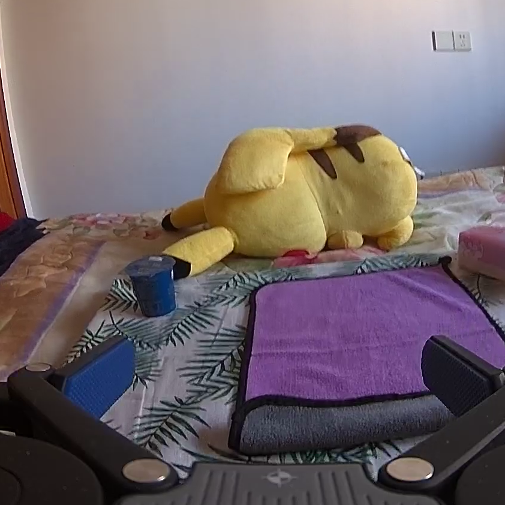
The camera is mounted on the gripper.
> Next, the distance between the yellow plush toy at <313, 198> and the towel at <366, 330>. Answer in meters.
About 0.322 meters.
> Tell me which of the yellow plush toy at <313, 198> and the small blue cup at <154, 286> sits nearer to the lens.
Closer: the small blue cup
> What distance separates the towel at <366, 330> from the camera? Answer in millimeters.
Depth: 487 millimeters.
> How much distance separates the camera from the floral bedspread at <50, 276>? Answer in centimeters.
That's 68.4 centimeters.
